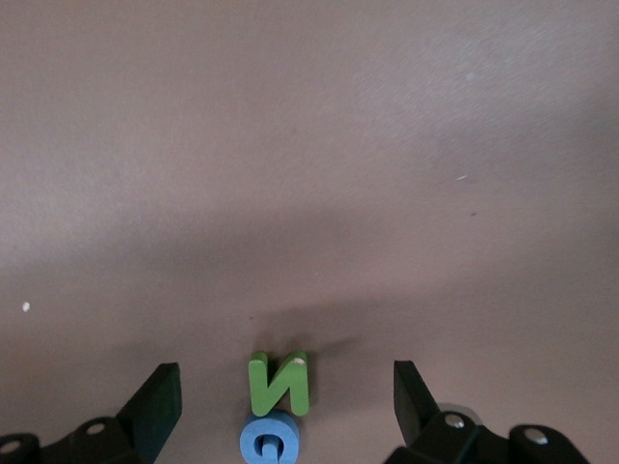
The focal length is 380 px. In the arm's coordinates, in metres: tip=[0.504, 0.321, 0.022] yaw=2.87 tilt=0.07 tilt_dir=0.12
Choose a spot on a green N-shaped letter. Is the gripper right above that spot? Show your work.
Green N-shaped letter: at (291, 377)
Going straight down, the gripper lands at: (294, 341)
Error right in the image: about -0.001 m
Error up in the image: about -0.016 m
Image right, in the arm's axes = (cos(yaw), sin(yaw)) = (cos(2.87), sin(2.87)) = (-0.963, 0.268)
Image up, in the arm's axes = (-sin(yaw), cos(yaw)) = (-0.268, -0.963)
Move = error right * image right + error up * image up = -0.001 * (-0.963, 0.268) + (-0.016) * (-0.268, -0.963) = (0.005, 0.015) m
New position = tip + move = (0.504, 0.321) + (0.005, 0.015) = (0.509, 0.336) m
Distance to move = sqrt(0.005^2 + 0.015^2) = 0.016 m
Lined up (within 0.02 m)? 0.016 < 0.02, so yes
